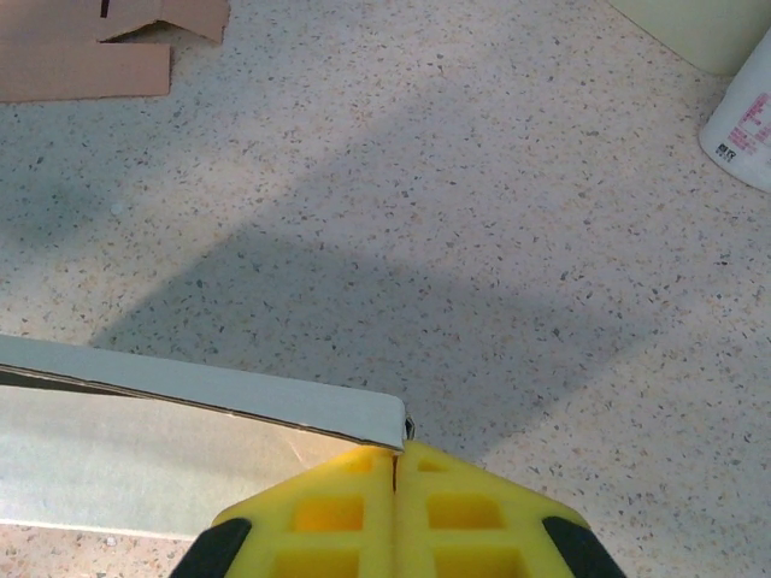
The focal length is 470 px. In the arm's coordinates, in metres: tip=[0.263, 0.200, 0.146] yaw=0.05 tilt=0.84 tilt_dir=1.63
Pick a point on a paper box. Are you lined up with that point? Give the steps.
Paper box: pixel (92, 418)
Going straight down, the gripper lands at: (398, 477)
Offset right in the image ~ -0.065 m
Offset up in the image ~ 0.011 m
Image right, in the arm's axes = (cos(yaw), sin(yaw)) = (cos(0.05), sin(0.05)) = (0.999, 0.050)
Image up, in the arm's axes = (-sin(yaw), cos(yaw)) = (-0.050, 0.999)
Move = offset right * image right + offset up * image up = -0.065 * (0.999, 0.050) + 0.011 * (-0.050, 0.999) = (-0.065, 0.008) m
Target = tip + move = (0.263, 0.200) + (-0.065, 0.008) = (0.198, 0.208) m
Length of the move = sqrt((-0.065)**2 + 0.008**2) = 0.065 m
Lined up (within 0.02 m)? 0.065 >= 0.02, so no
